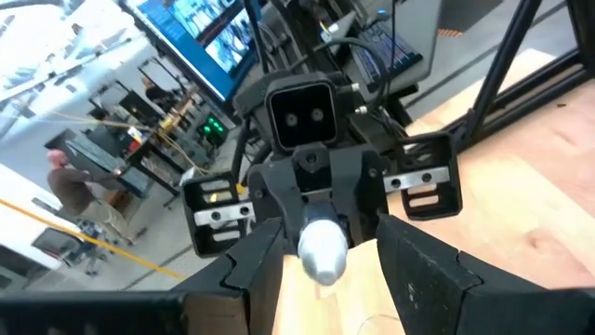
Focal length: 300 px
Which is the far one, the spot at pixel 37,59 or the spot at pixel 508,150?
=> spot at pixel 37,59
Quick one: depth of the spot at pixel 159,170? In cm, please.
=> 433.8
Estimate depth: the spot at pixel 556,182. In cm, please.
=> 41.7
Depth of the spot at pixel 379,179 from the viewer? In cm, please.
=> 18.0
The spot at pixel 449,276 is how far from the camera? In cm, please.
=> 6.2
how far away is the spot at pixel 65,37 from the camera in this shot
In cm, please.
=> 410.2
How far is the spot at pixel 37,59 located from the spot at pixel 449,276? In cm, please.
=> 552.3
